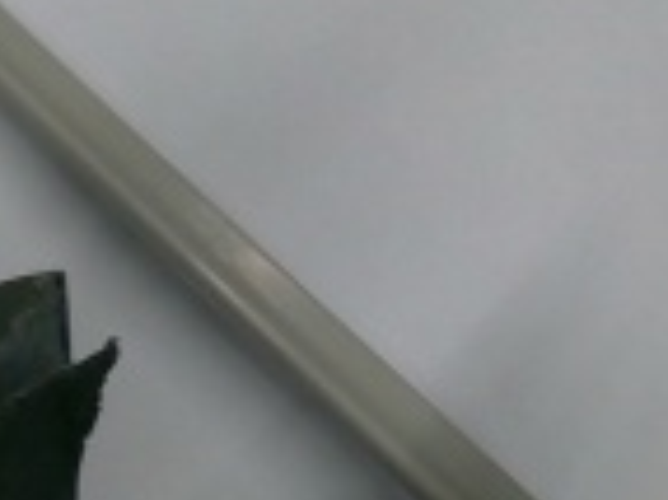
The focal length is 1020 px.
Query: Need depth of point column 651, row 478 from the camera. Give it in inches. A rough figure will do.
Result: approximately 6 inches
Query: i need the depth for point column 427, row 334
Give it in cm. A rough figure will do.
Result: approximately 16 centimetres
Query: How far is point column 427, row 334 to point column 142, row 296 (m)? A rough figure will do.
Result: approximately 0.04 metres
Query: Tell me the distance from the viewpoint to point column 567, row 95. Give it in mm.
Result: approximately 187 millimetres
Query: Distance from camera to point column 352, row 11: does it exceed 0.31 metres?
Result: no
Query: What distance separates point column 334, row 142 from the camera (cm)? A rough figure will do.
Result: approximately 17 centimetres
